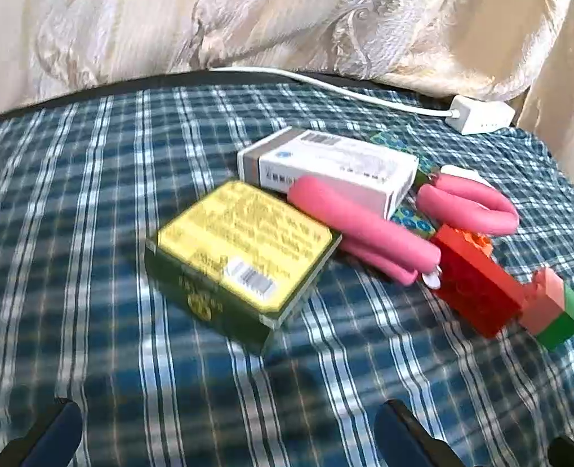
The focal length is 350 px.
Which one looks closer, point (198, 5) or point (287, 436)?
point (287, 436)

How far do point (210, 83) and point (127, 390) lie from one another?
332mm

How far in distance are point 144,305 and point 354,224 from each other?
0.104 m

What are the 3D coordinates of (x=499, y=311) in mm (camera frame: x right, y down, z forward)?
(119, 36, 162)

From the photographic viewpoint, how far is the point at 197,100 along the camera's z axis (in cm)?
31.8

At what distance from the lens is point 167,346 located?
0.135 metres

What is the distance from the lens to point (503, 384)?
0.502ft

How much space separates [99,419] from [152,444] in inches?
0.95

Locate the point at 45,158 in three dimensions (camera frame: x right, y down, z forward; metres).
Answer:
(-0.186, -0.070, 0.225)

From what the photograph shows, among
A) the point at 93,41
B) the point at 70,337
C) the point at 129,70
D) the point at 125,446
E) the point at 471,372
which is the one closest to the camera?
the point at 125,446

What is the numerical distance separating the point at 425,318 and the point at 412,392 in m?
0.045

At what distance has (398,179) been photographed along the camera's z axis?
0.192 meters

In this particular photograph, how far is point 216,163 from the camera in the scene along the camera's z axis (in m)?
0.238

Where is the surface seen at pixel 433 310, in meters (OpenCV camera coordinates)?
(0.083, 0.039, 0.179)

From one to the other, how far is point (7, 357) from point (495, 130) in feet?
1.996

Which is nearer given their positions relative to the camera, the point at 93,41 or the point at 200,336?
the point at 200,336

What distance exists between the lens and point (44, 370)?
4.49 inches

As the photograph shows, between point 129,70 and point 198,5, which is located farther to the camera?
point 129,70

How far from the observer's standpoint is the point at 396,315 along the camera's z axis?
6.75 inches

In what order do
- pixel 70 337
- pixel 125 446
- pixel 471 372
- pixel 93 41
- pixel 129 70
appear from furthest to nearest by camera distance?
1. pixel 129 70
2. pixel 93 41
3. pixel 471 372
4. pixel 70 337
5. pixel 125 446

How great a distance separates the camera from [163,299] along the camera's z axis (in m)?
0.153

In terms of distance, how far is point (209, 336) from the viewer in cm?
14.3

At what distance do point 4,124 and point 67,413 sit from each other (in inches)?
13.79
